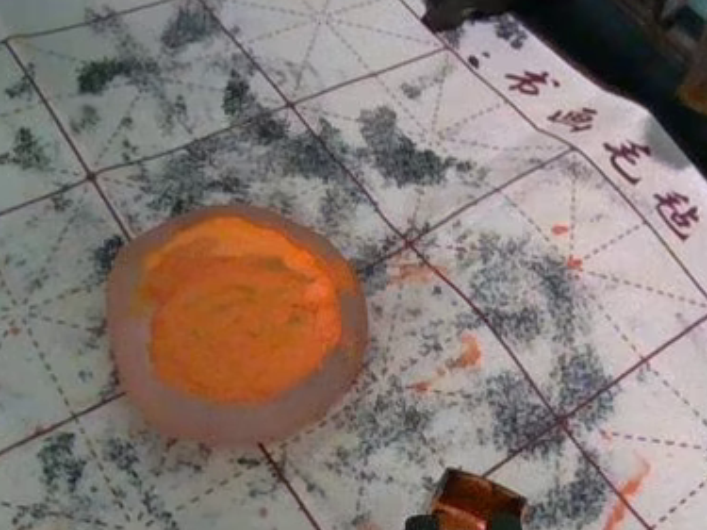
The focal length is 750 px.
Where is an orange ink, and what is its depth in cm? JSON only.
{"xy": [232, 289], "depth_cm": 28.2}
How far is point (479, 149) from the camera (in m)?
0.359
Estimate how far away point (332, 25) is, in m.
0.397
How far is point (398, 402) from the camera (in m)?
0.277
